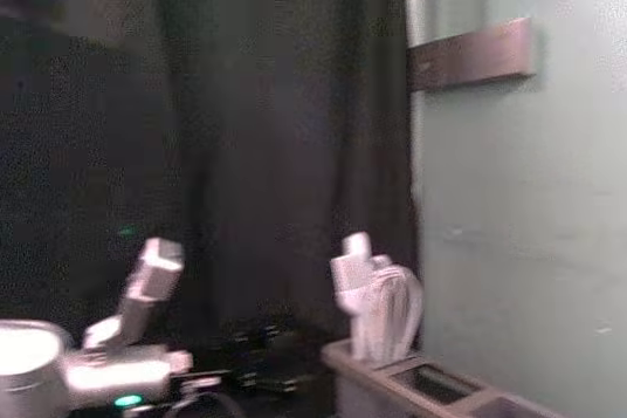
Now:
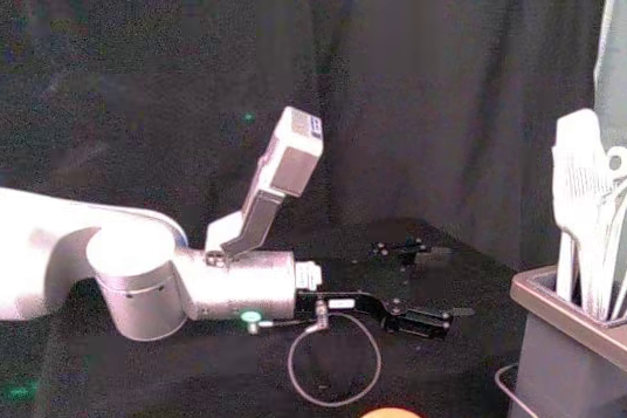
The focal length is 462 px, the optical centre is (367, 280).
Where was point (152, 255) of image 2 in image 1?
[37, 357]
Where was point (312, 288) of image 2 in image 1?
[183, 372]
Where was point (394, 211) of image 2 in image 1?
[265, 310]
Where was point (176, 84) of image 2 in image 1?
[54, 212]
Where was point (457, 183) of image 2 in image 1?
[318, 282]
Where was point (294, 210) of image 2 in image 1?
[170, 315]
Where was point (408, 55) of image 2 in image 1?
[266, 183]
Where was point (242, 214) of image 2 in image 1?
[118, 318]
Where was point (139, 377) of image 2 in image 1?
out of view
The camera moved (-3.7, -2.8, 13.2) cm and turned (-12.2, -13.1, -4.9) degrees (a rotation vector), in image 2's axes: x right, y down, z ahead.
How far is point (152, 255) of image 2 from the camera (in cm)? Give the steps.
In image 1: (37, 357)
Lens distortion: small
Without the rotation = (37, 357) rotated by (12.2, 13.1, 4.9) degrees = (177, 234)
Parallax in x = 177 − 152 = 25 px
Pixels from centre = 177 − 367 = -190 px
Depth = (focal length × move right − pixels from centre × move ahead) ÷ parallax = (462 × (-3.7) − (-190) × 13.2) ÷ 25 = (-1709.4 − (-2508)) ÷ 25 = 798.6 ÷ 25 = 31.9 cm
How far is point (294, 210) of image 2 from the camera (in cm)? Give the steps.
In image 1: (170, 315)
Lens distortion: small
Without the rotation = (170, 315) rotated by (12.2, 13.1, 4.9) degrees = (287, 205)
Parallax in x = 287 − 294 = -7 px, too small to triangulate
Depth by eye ≈ 79.6 cm
